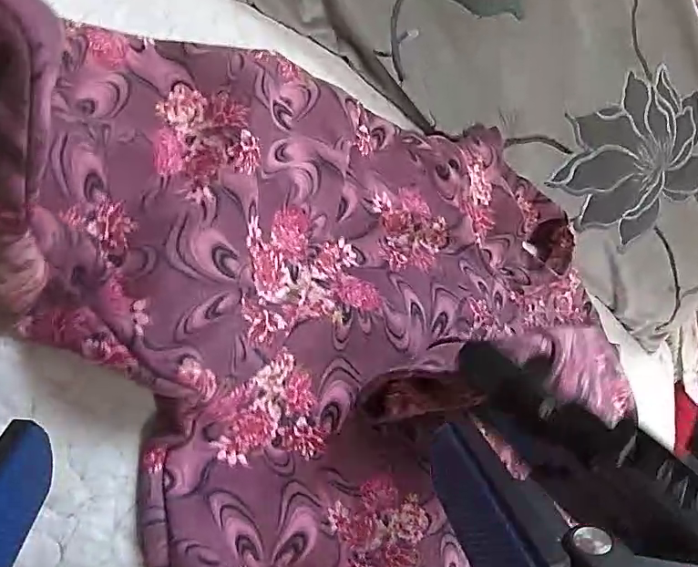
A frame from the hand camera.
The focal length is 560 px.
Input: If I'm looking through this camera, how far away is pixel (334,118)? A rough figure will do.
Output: 276mm
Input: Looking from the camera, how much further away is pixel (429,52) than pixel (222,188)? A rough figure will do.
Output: 106mm
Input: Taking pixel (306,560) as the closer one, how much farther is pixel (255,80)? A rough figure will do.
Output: 40mm
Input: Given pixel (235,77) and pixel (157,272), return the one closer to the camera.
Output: pixel (157,272)
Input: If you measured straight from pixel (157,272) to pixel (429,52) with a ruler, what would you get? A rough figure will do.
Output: 230mm
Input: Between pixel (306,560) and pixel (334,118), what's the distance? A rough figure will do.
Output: 206mm
